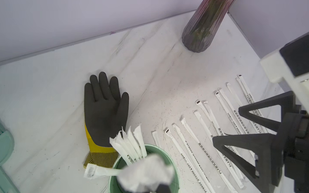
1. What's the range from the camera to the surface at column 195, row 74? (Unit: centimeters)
The camera is 48.8 centimeters from the surface at column 195, row 74.
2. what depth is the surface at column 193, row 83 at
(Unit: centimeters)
About 47.5 centimeters.
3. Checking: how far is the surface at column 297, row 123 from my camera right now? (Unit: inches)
It's 6.2 inches away.
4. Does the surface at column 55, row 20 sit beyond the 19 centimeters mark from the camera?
yes
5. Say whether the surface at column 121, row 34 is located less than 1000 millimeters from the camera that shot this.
yes
